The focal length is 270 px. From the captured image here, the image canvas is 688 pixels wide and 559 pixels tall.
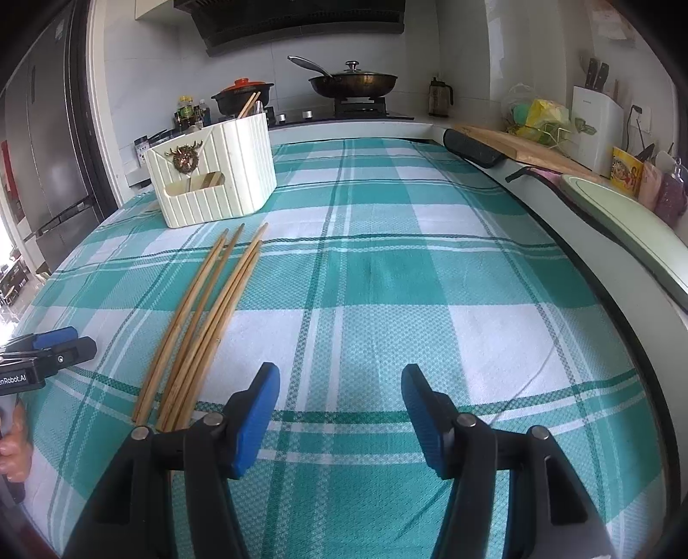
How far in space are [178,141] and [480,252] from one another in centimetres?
35.7

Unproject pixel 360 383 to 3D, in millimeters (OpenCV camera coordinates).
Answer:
(12, 47, 140)

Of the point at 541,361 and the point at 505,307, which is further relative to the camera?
the point at 505,307

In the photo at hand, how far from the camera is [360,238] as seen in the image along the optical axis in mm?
249

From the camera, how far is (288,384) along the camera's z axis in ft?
0.47

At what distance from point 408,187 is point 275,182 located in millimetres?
204

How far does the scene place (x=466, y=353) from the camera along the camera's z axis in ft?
0.48

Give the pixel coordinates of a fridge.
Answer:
[47, 151]

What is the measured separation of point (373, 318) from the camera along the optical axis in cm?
17.2

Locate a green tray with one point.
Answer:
[632, 228]

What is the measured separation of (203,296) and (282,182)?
0.27m

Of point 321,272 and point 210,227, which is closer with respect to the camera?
point 321,272

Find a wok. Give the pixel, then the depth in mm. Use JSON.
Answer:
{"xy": [353, 82], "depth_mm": 644}

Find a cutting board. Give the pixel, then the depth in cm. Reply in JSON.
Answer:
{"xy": [520, 151], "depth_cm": 26.6}

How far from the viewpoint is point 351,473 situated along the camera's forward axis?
103mm

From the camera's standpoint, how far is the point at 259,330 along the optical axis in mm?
173

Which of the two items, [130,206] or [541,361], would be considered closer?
[541,361]

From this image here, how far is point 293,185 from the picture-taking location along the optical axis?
1.264 feet

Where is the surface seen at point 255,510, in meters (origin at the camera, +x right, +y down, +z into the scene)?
(-0.039, 0.100, 0.089)

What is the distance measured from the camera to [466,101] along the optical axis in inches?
27.90

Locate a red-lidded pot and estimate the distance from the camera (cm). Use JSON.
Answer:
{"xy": [243, 93], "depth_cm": 69.1}

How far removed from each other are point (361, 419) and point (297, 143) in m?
0.71
